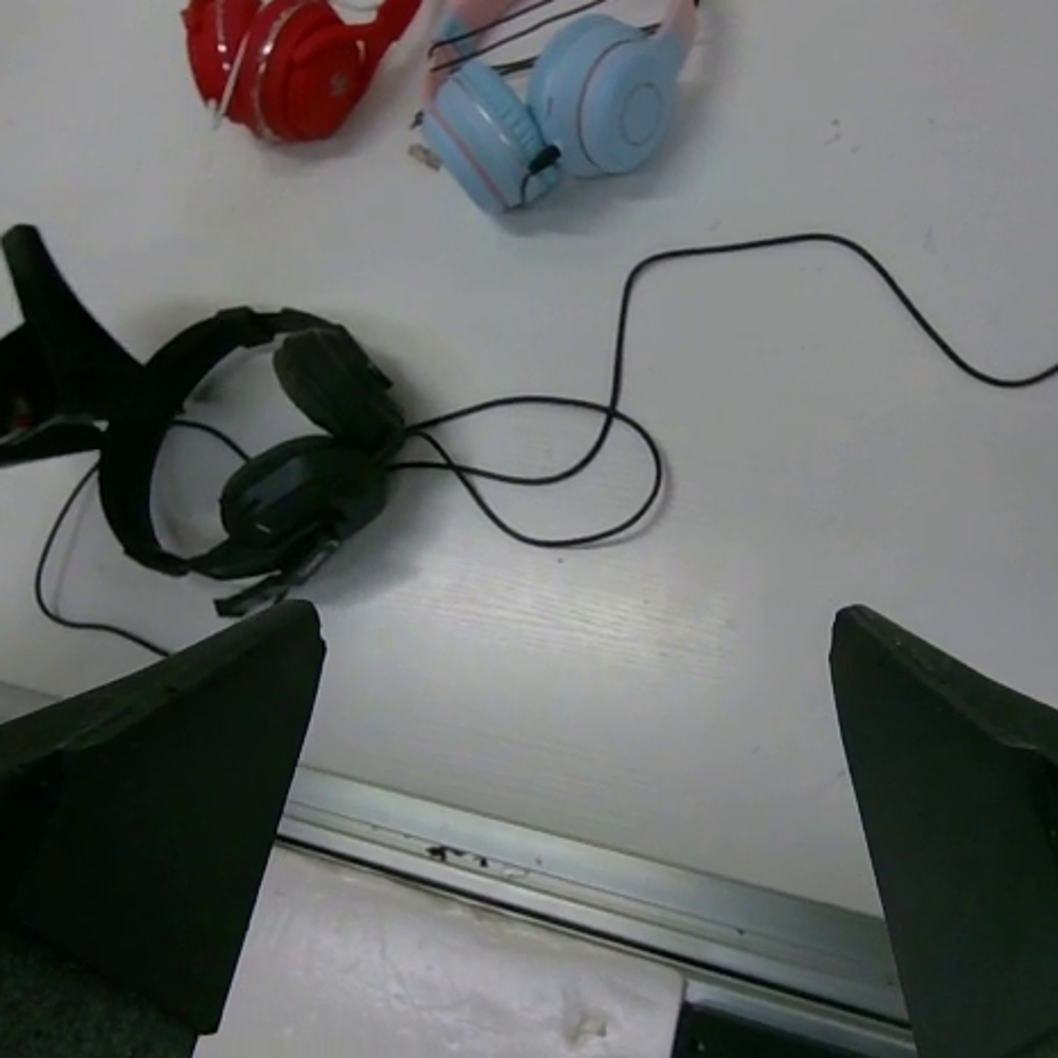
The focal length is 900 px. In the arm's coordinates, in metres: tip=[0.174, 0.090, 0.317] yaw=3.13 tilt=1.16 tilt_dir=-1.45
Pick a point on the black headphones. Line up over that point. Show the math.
Black headphones: at (309, 491)
Where the gripper would land: (781, 711)
Offset right in the image ≈ -0.228 m
Offset up in the image ≈ 0.110 m
Image right, in the arm's axes = (cos(yaw), sin(yaw)) = (cos(3.13), sin(3.13)) = (-1.000, 0.012)
Image up, in the arm's axes = (-sin(yaw), cos(yaw)) = (-0.012, -1.000)
Move = offset right * image right + offset up * image up = -0.228 * (-1.000, 0.012) + 0.110 * (-0.012, -1.000) = (0.227, -0.113) m
New position = tip + move = (0.174, 0.090) + (0.227, -0.113) = (0.401, -0.023) m
Length of the move = sqrt(0.227^2 + (-0.113)^2) = 0.254 m
Already lined up (within 0.02 m)? 0.254 >= 0.02, so no
